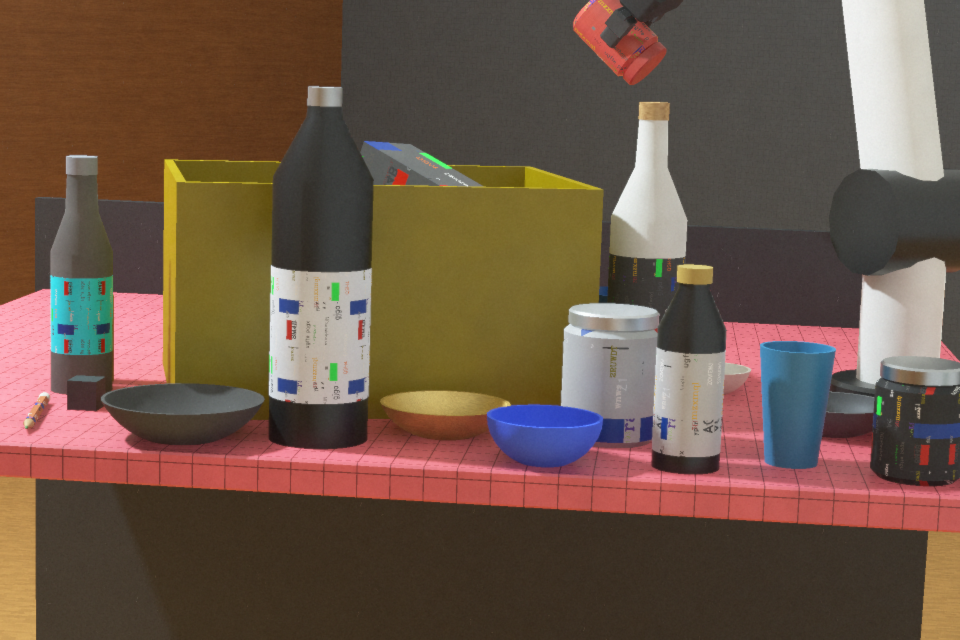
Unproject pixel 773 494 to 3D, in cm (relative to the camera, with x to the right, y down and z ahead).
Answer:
(24.2, 14.4, 152.9)

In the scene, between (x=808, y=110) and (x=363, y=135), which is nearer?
(x=808, y=110)

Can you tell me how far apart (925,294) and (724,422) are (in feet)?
0.763

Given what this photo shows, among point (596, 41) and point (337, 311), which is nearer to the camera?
point (337, 311)

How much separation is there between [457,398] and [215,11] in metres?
4.315

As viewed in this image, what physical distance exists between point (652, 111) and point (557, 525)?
0.843 metres

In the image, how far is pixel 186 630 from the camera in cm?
258.6

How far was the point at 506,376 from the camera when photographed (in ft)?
5.796

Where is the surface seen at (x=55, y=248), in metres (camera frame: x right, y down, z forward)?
(-0.412, -0.069, 1.801)

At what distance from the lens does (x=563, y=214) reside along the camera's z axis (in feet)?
5.753

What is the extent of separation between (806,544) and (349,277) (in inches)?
42.91

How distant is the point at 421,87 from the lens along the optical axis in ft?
20.220

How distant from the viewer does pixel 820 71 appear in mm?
5304

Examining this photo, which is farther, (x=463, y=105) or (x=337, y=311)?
(x=463, y=105)

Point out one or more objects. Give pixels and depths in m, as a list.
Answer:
- jar (612, 369): 1.638 m
- cup (794, 401): 1.582 m

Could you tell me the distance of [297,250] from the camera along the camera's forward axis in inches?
62.50

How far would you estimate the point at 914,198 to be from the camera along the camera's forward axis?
5.797 ft

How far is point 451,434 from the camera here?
64.76 inches
